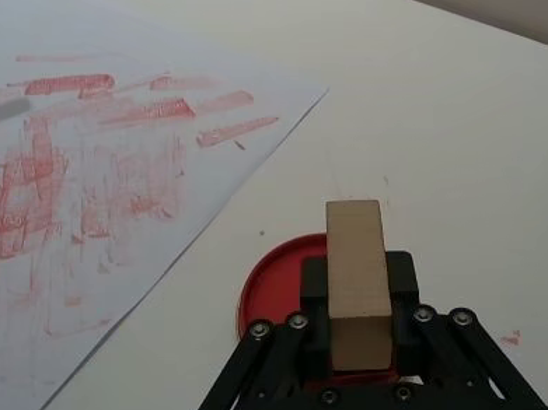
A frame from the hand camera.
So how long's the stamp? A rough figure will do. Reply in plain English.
It comes to about 5 cm.

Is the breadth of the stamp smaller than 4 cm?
Yes

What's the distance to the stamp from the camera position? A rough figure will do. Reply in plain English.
Estimated at 15 cm.

